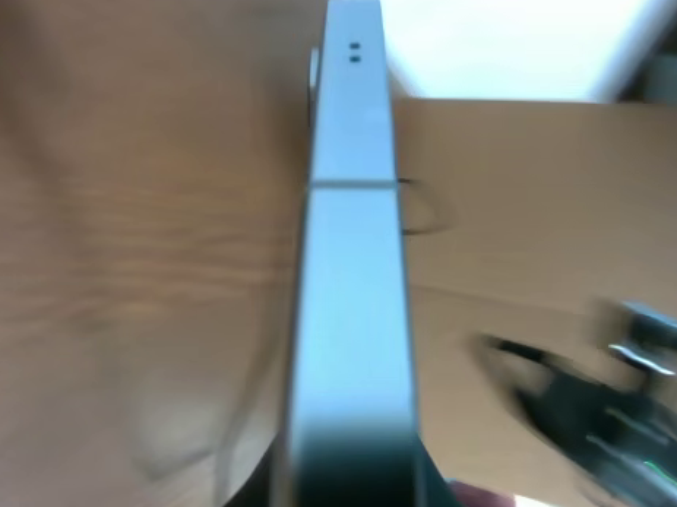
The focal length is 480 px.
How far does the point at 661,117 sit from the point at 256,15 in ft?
2.65

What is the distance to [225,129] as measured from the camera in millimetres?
391

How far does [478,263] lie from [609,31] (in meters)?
0.50

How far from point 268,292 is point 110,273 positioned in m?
0.21

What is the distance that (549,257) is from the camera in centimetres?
94.4

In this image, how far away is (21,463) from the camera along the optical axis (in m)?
0.26

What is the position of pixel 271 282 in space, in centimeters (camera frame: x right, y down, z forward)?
(-7.1, 3.1, 50.5)

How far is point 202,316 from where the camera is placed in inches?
15.61

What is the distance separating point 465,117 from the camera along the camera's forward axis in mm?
1001

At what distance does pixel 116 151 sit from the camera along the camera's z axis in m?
0.29

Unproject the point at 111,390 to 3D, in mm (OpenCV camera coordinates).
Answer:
(-149, 91, 314)

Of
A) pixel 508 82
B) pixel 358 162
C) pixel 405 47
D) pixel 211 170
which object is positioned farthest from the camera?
pixel 508 82

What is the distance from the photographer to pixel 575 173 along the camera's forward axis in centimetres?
92.1

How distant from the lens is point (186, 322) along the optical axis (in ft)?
1.24

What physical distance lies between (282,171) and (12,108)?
0.937 ft

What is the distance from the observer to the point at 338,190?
0.09 meters

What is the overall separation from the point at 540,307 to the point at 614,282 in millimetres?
144

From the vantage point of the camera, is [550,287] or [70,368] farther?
[550,287]

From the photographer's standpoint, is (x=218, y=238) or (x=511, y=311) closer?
(x=218, y=238)

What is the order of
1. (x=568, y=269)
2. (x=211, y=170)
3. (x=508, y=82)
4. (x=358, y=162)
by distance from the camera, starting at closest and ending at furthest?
(x=358, y=162) → (x=211, y=170) → (x=508, y=82) → (x=568, y=269)

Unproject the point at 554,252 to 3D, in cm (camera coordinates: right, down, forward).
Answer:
(43.1, -0.3, 93.9)

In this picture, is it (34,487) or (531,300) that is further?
(531,300)

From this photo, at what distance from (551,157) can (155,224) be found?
83.7cm
